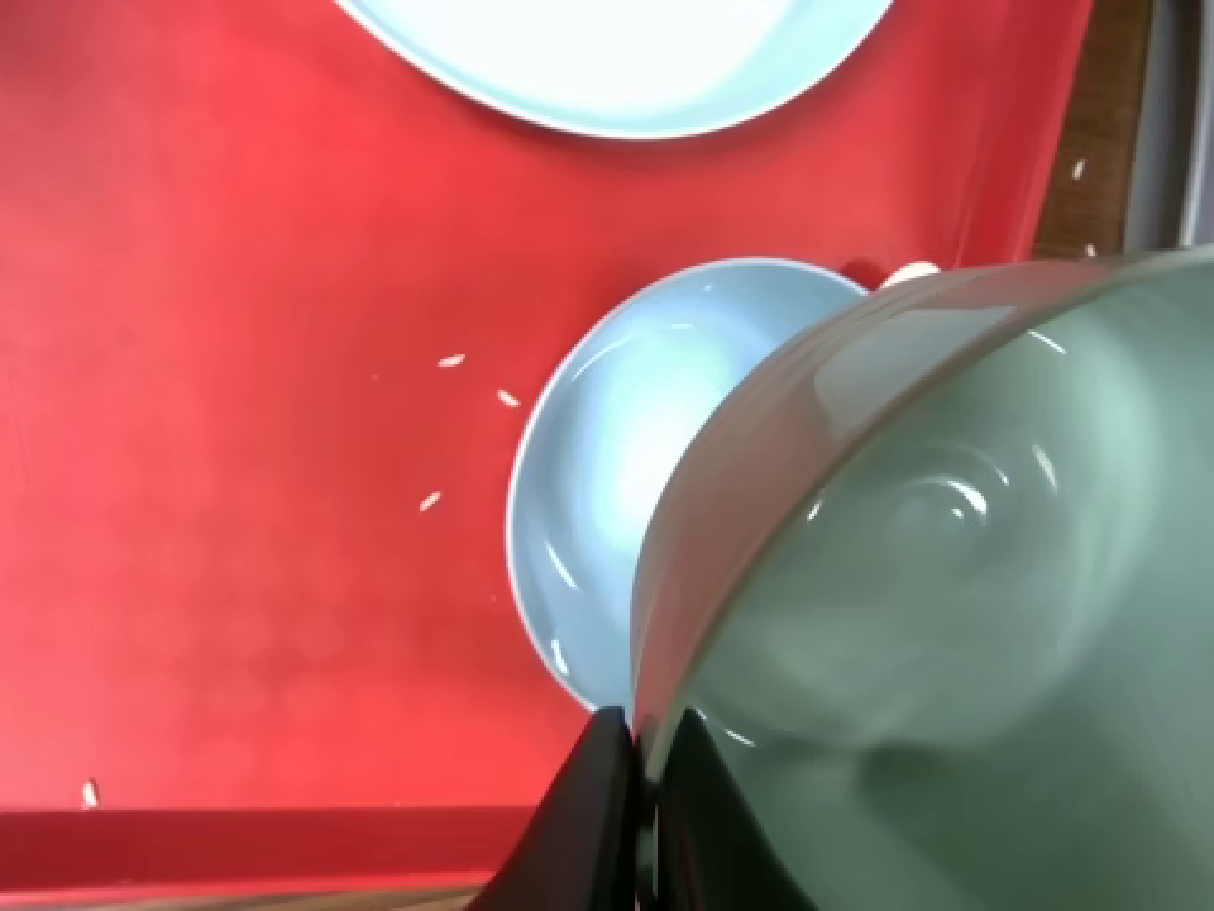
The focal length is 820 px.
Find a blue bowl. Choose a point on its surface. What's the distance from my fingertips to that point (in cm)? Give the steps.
Where the fingertips would meet: pixel (645, 748), depth ~ 9.5 cm
Blue bowl: pixel (671, 350), depth ~ 22.2 cm
Forward = object depth - fingertip depth = 22.2 - 9.5 = 12.7 cm
Right of the fingertips ~ 0.6 cm
Down from the fingertips ~ -6.3 cm
Distance = sqrt(forward**2 + right**2 + down**2) = sqrt(12.7**2 + 0.6**2 + (-6.3)**2) = 14.2 cm
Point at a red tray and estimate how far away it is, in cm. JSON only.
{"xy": [206, 223], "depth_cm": 18.5}
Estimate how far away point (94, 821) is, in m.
0.196
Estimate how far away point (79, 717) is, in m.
0.192
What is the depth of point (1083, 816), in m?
0.139
